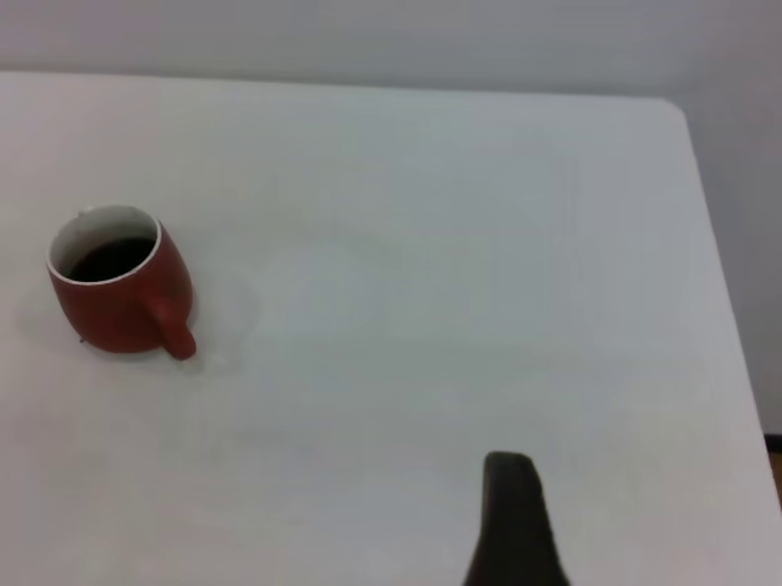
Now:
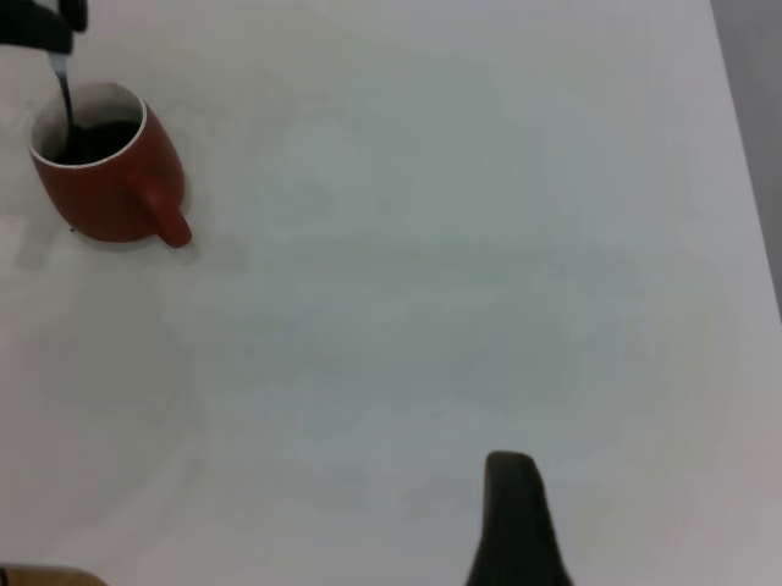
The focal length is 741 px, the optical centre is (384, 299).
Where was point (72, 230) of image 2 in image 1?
[82, 341]
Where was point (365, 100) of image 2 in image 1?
[366, 218]
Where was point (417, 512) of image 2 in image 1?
out of view
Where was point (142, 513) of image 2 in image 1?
out of view
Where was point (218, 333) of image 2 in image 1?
[220, 443]
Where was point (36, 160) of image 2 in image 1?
[53, 277]
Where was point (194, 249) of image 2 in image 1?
[200, 360]
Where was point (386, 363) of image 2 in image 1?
[386, 472]
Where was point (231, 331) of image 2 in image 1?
[233, 441]
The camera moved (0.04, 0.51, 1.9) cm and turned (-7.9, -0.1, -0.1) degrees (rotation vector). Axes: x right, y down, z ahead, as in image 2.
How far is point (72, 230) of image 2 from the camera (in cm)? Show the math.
In image 1: (82, 341)
Lens distortion: small
Corrected for the turn = (82, 341) rotated by (7.9, 0.1, 0.1) degrees = (83, 238)
Disparity in x = 83 - 72 = 11 px
Pixels from centre = 83 - 384 = -301 px
Depth = (focal length * move right - pixels from centre * move ahead) / disparity = (741 * 0.04 - (-301) * 1.9) / 11 = (29.64 - (-571.9)) / 11 = 601.54 / 11 = 54.7 cm
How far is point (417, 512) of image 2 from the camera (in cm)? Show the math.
In image 1: out of view, so can't triangulate
Depth by eye ≈ 46.1 cm
